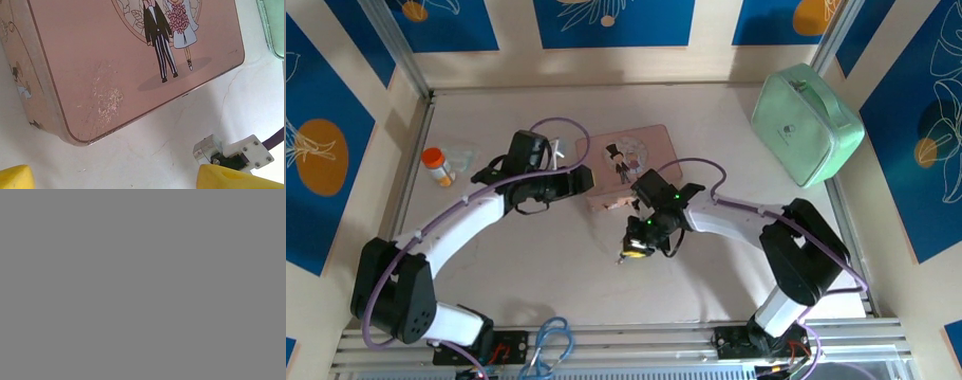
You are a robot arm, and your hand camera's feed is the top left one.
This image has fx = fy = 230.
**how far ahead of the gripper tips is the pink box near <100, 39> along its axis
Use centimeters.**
9

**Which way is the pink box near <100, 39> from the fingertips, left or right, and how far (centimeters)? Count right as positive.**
-1

